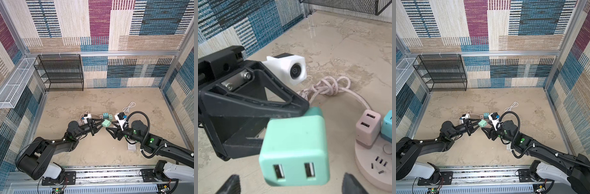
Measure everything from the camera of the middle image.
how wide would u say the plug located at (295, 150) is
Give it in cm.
3.9 centimeters

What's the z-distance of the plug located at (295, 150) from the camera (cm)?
9.4 centimeters

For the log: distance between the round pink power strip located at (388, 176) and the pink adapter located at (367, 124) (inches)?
2.9 inches

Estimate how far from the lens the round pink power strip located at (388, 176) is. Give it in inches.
9.6 inches

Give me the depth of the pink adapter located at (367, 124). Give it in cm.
25.5 centimeters

